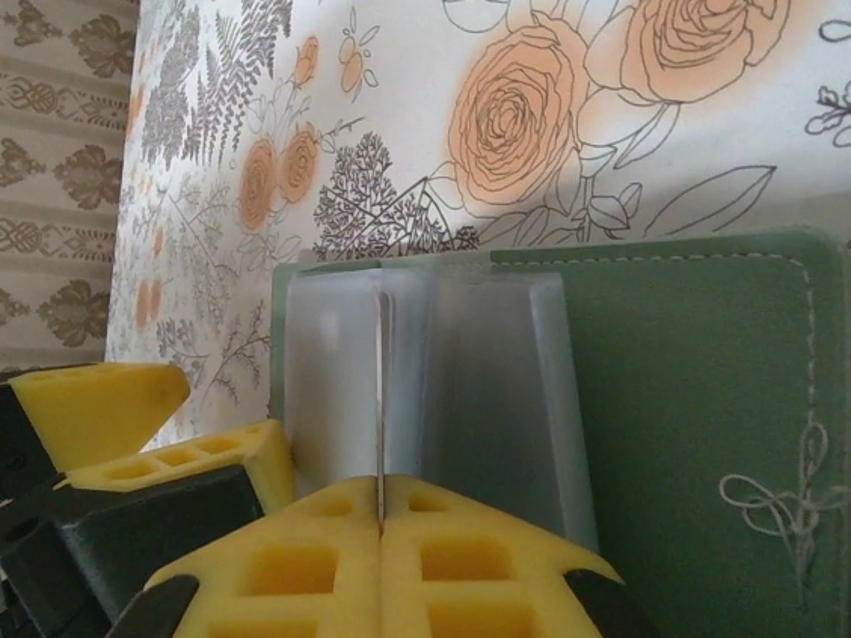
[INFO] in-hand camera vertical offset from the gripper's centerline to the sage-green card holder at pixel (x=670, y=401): 1.8 centimeters up
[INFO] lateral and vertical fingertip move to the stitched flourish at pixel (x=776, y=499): 5.1 centimeters right, 1.4 centimeters up
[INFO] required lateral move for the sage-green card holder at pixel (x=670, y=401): Right
